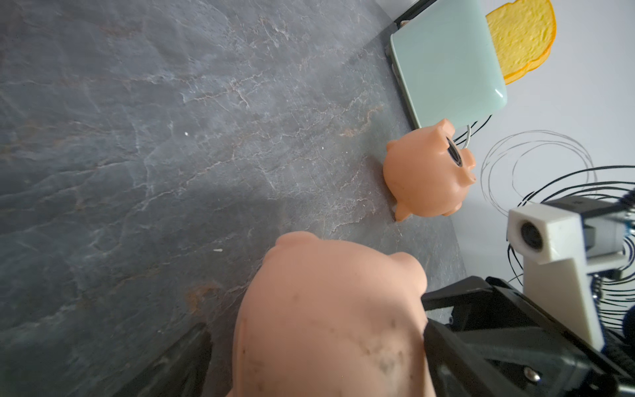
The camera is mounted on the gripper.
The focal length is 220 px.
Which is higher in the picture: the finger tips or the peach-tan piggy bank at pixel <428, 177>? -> In the picture, the peach-tan piggy bank at pixel <428, 177> appears higher than the finger tips.
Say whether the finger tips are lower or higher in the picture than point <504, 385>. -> The finger tips are higher in the picture.
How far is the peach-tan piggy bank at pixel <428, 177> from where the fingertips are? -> Looks like 24.0 centimetres.
